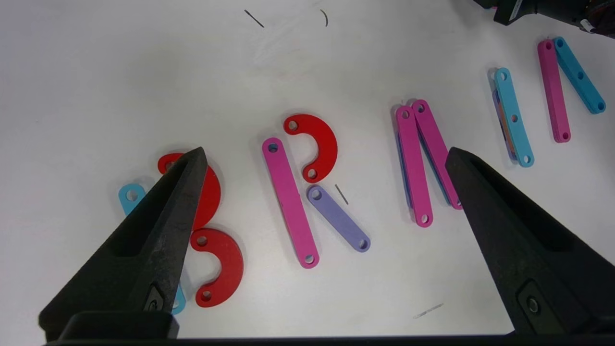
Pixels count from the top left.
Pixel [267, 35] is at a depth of 299 mm.
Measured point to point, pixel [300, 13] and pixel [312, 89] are 76 mm apart.
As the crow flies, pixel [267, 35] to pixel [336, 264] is 238 mm.
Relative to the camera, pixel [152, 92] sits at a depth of 275 mm.
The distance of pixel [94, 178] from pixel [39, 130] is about 57 mm.
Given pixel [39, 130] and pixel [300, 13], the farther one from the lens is pixel [300, 13].
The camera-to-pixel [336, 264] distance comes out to 317 mm.
